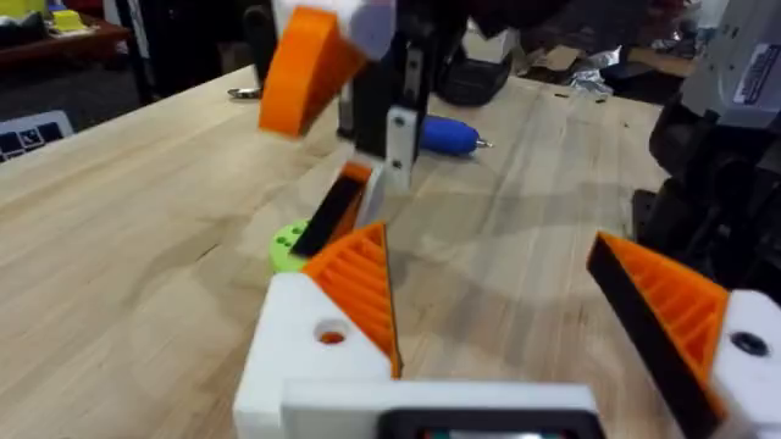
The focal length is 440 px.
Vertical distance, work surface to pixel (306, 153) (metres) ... 0.000
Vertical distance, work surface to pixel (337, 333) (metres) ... 0.197
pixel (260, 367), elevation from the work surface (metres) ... 0.200
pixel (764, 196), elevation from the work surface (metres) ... 0.112
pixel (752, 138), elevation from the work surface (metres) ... 0.150
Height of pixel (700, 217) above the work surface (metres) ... 0.071
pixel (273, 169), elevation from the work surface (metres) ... 0.000
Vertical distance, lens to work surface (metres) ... 0.283
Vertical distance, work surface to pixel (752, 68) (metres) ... 0.202
